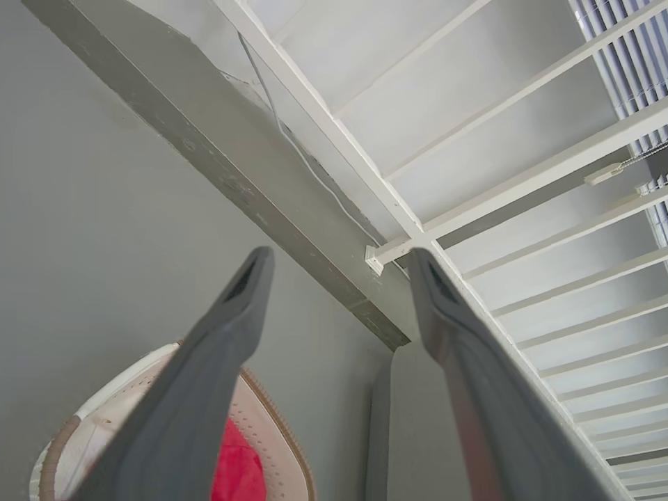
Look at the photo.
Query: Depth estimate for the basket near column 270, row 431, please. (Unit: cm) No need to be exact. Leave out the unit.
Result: 45
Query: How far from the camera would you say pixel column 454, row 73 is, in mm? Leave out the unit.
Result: 861
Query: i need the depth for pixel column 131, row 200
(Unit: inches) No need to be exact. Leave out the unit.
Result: 22
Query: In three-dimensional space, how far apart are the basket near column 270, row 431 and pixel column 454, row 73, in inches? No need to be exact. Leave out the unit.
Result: 35
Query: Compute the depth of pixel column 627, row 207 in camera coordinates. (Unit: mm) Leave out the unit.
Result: 795
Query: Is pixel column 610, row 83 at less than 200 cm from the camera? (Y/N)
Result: Y.
